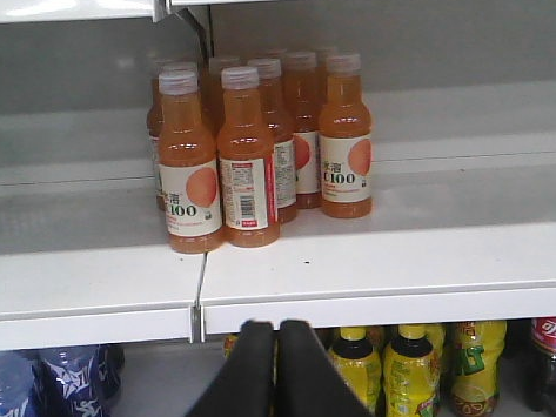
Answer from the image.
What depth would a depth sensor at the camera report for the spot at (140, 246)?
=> Roughly 68.4cm.
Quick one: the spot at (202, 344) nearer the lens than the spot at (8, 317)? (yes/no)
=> No.
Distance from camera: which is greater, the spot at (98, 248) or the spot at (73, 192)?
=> The spot at (73, 192) is farther.
